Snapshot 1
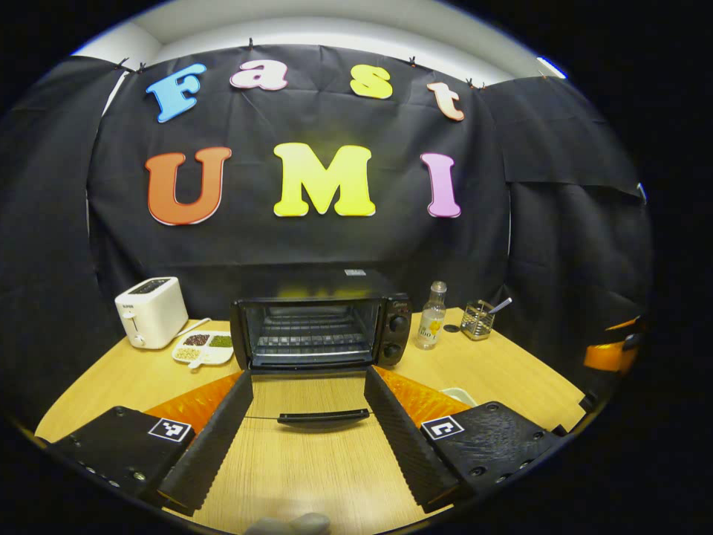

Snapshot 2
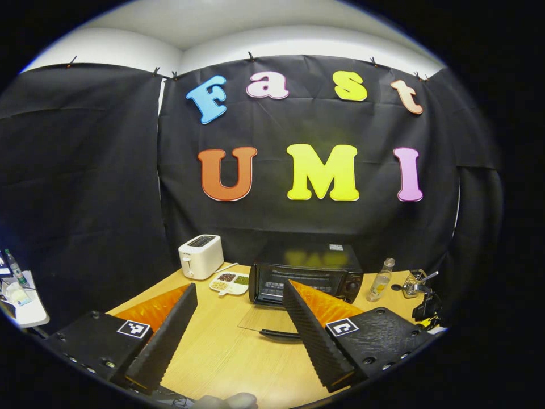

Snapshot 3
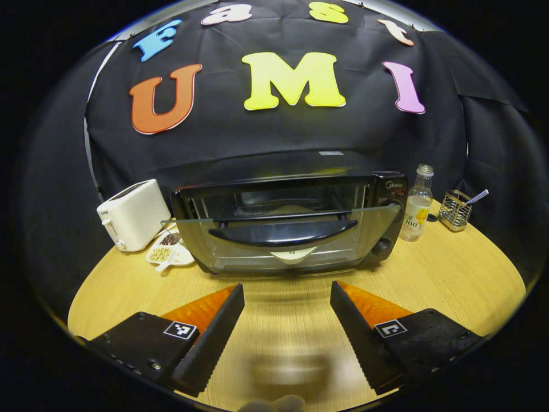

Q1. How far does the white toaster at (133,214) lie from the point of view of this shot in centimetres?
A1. 34.5

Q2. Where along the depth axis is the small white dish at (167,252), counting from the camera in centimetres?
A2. 34.6

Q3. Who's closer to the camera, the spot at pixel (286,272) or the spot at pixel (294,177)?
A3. spot at pixel (294,177)

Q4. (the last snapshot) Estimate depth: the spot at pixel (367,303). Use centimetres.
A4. 9.4

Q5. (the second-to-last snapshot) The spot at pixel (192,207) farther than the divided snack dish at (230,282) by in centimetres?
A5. 23.6

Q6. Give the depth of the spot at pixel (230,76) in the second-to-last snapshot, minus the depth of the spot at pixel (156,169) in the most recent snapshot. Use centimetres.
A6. 24.2

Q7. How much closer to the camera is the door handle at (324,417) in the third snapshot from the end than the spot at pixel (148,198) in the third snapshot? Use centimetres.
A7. 14.5

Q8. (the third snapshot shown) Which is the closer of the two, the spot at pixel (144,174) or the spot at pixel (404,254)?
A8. spot at pixel (404,254)

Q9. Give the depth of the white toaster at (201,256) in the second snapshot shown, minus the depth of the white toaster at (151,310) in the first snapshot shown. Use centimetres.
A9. 23.2

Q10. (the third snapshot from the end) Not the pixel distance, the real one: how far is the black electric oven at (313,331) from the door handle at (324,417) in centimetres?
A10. 25.7

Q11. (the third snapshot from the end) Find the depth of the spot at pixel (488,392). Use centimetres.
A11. 36.1

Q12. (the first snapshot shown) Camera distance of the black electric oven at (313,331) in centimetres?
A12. 50.9

